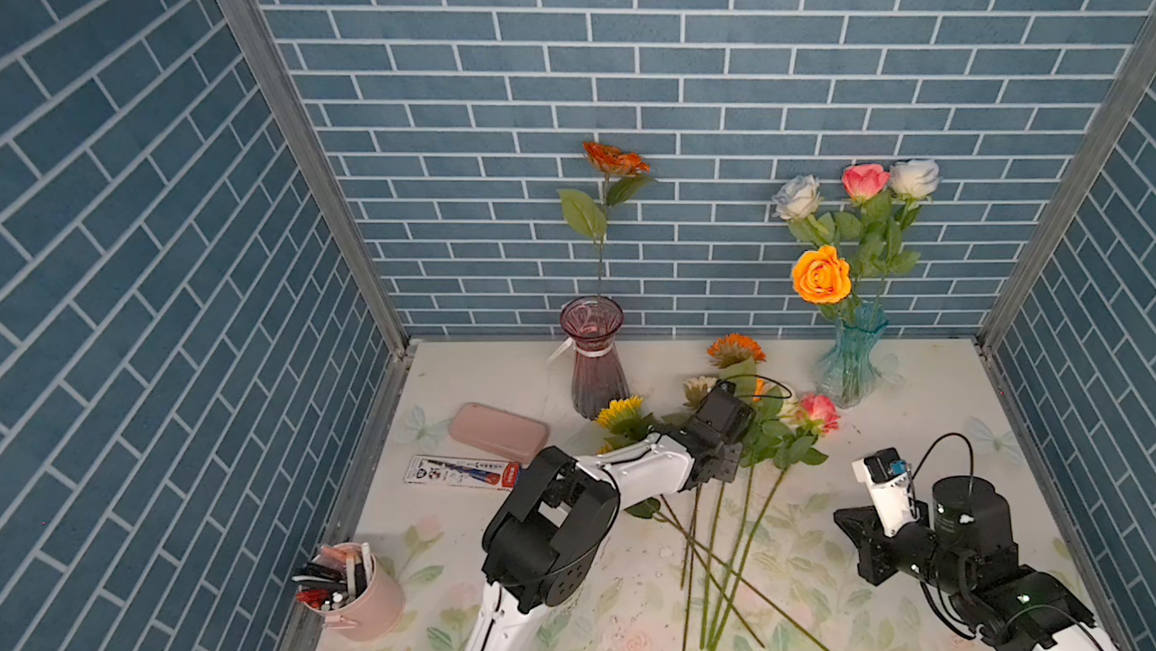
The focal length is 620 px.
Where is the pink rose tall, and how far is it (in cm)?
(872, 231), 97.0 cm
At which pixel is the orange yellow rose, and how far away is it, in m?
(819, 275), 0.827 m
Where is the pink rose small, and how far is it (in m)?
(818, 415), 1.066 m
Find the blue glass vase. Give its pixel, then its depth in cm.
(847, 372), 108.3 cm
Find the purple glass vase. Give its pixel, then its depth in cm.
(594, 321), 101.1 cm
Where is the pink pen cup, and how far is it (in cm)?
(361, 594), 78.9 cm
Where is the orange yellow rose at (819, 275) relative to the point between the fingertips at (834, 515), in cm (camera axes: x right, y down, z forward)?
-1.2, -31.3, 3.1
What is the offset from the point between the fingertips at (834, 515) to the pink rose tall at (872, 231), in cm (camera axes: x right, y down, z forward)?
10.5, -40.9, 17.4
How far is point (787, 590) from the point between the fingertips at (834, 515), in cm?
18.3
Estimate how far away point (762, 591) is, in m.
0.909
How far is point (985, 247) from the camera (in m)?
1.115
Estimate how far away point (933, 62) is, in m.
0.868
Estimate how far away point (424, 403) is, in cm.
113.4
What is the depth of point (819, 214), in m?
0.924
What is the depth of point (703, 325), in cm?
125.1
